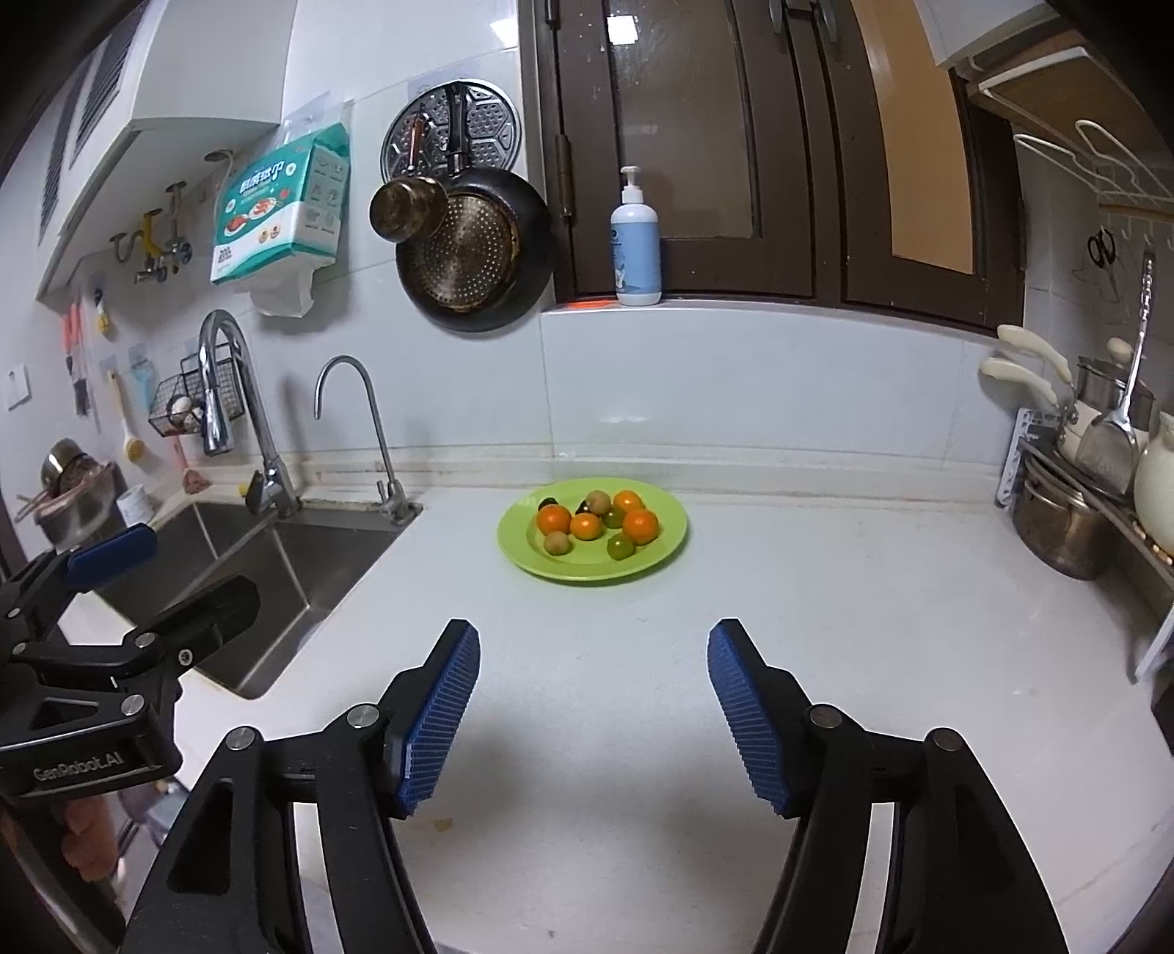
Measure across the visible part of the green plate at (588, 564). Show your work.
True span ≈ 21.8 cm
Opposite edges: (497, 529), (687, 529)
Span in pixels = 687 − 497 = 190 px
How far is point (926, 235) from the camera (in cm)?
42.8
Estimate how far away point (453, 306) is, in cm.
51.4
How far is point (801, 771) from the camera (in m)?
0.063
